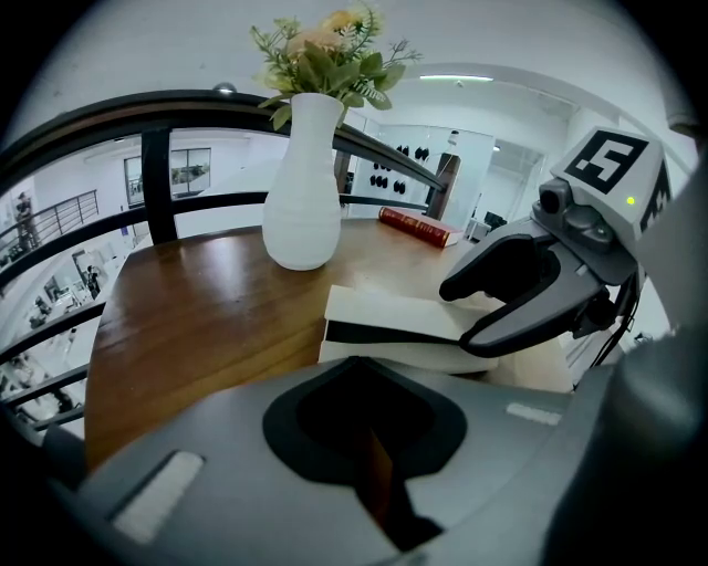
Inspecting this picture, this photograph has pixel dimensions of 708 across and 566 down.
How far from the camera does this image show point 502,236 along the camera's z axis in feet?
0.400

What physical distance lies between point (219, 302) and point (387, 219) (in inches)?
21.57

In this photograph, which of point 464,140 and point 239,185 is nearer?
point 239,185

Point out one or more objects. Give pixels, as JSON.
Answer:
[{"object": "dark railing", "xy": [166, 111]}, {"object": "case", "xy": [399, 327]}]

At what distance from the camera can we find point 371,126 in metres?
2.991

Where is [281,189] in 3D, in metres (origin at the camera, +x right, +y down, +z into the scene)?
(-0.078, -0.095, 0.154)

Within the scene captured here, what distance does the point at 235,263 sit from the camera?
195 millimetres

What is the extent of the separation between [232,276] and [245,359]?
0.376ft

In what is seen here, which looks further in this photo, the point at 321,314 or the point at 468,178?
the point at 468,178

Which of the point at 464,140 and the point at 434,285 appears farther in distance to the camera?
the point at 464,140

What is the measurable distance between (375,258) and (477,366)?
220 mm

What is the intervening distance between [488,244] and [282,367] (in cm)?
20.3

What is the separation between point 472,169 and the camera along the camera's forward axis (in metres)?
2.273

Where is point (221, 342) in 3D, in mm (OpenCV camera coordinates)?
(-105, 49, 105)

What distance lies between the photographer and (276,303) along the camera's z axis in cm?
15.5

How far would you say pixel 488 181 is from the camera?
11.311 ft

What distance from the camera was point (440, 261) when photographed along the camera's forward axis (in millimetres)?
355

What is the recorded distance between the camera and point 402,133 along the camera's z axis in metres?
2.815
